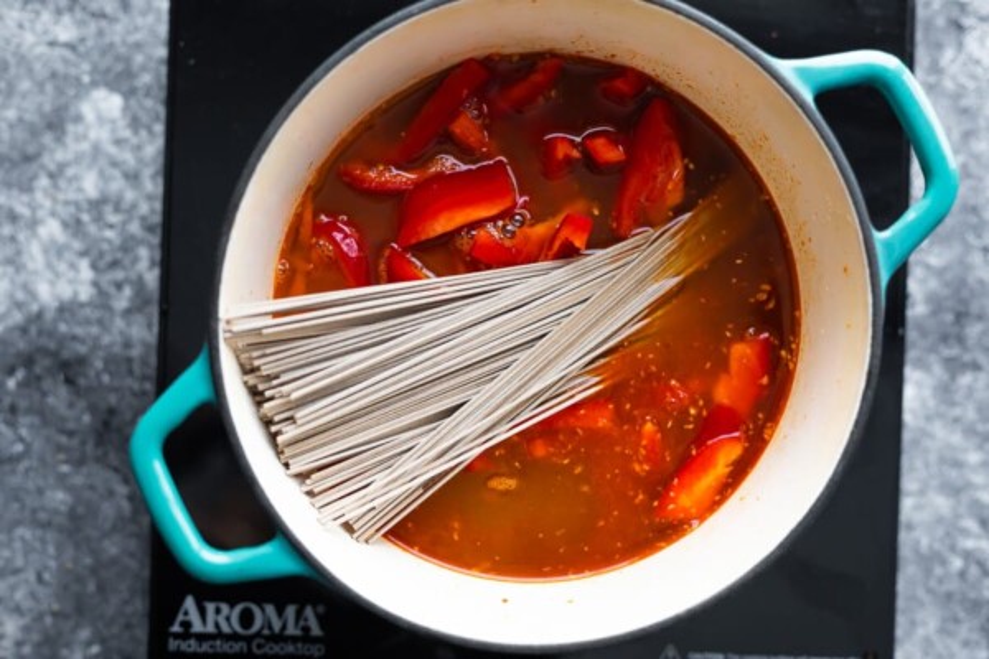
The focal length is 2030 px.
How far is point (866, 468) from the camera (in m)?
0.810
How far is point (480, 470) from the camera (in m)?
0.789
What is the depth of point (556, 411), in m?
0.788
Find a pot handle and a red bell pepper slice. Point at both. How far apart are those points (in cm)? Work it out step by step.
Pot handle: at (178, 511), depth ≈ 73.1 cm
Red bell pepper slice: at (650, 170), depth ≈ 77.8 cm
Gap across the image ≈ 21.5 cm
Depth gap = 77.8 - 73.1 = 4.7 cm
Straight-line distance = √(gap across the image² + depth gap²) = √(21.5² + 4.7²) = 22.0 cm
